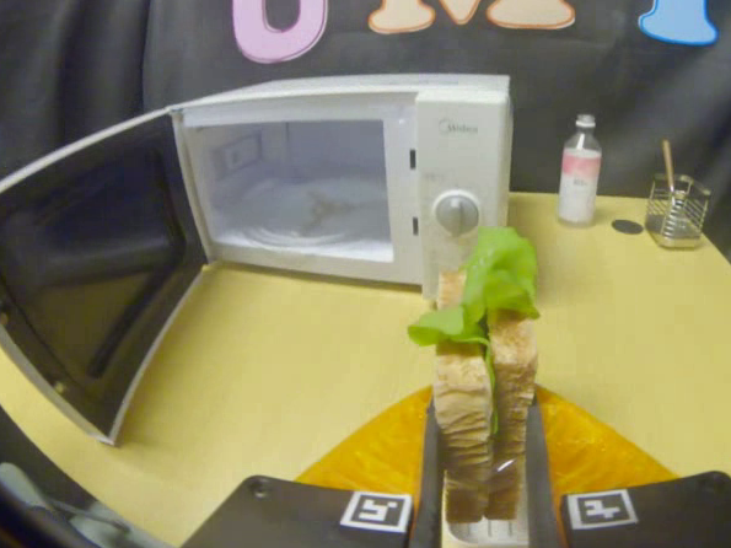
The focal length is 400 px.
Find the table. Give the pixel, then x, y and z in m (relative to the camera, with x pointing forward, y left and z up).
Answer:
[675,352], at (0.300, -0.300, -0.104)

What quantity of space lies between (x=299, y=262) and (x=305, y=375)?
17.9cm

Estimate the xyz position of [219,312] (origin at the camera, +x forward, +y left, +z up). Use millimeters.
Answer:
(452, 179, -56)

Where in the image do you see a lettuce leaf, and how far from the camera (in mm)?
[490,284], 125 mm

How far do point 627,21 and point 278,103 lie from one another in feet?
1.832

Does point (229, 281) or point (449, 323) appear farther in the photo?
point (229, 281)

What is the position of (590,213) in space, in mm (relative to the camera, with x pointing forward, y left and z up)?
(521, -341, 102)

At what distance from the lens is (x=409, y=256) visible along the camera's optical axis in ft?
1.418

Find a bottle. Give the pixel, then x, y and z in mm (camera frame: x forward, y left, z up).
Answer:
[579, 170], at (483, -302, 168)

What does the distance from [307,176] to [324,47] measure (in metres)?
0.289

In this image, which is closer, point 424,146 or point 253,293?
point 424,146

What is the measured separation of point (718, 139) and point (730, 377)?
1.751 feet

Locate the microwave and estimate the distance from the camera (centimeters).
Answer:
(355, 173), 60.6 centimeters

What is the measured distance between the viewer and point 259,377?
36.3cm

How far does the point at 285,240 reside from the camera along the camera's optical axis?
0.493 meters

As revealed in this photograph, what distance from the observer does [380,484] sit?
0.283 feet

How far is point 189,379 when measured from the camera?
0.365 meters

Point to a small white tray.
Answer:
[490,530]

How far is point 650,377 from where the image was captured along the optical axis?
285 mm

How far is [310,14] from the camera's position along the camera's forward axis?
1.916 feet

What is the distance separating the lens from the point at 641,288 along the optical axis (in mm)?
396

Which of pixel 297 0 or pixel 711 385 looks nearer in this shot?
pixel 711 385

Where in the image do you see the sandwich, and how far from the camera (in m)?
(484, 376), 0.109 m
